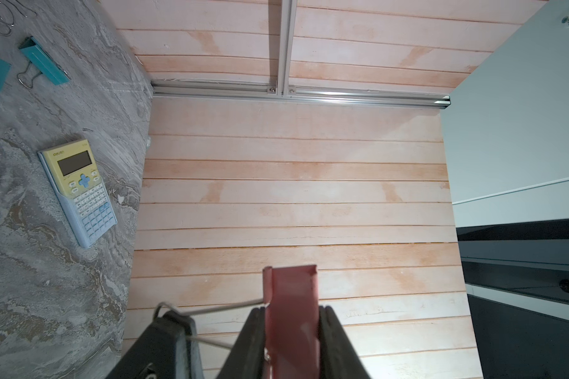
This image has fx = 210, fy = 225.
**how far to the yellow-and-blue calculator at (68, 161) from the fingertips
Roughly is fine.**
43 centimetres

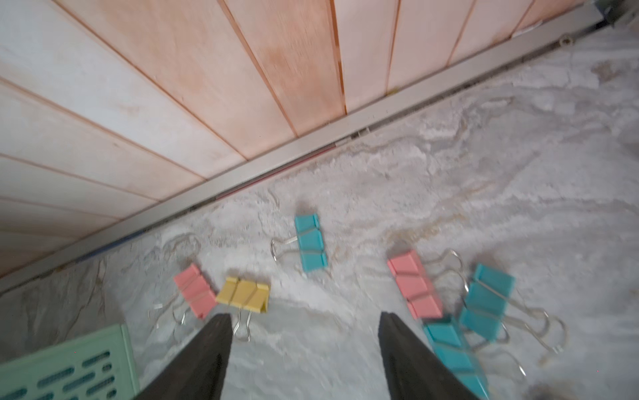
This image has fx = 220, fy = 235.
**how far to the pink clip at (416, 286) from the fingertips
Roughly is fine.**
14 centimetres

